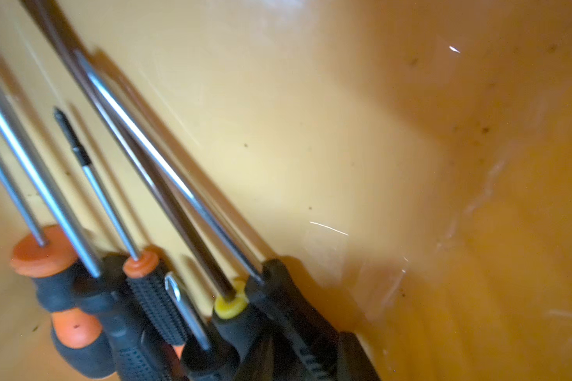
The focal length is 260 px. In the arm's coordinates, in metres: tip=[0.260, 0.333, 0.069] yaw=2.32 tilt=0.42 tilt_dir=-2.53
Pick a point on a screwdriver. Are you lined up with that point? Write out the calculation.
Screwdriver: pixel (45, 259)
Where the gripper would land: (307, 350)
Gap right in the picture: about -0.094 m
Gap up in the picture: about 0.031 m
Picture right, in the arm's axes = (cos(yaw), sin(yaw)) = (cos(2.32), sin(2.32)) = (-0.681, 0.732)
Picture up, in the arm's axes = (-sin(yaw), cos(yaw)) = (-0.732, -0.681)
Move = gap right * picture right + gap up * picture up = -0.094 * (-0.681, 0.732) + 0.031 * (-0.732, -0.681) = (0.041, -0.090) m
New position = tip + move = (0.260, 0.333) + (0.041, -0.090) = (0.301, 0.243) m
Distance to move = sqrt(0.041^2 + (-0.090)^2) = 0.099 m
Lined up (within 0.02 m)? 0.099 >= 0.02, so no
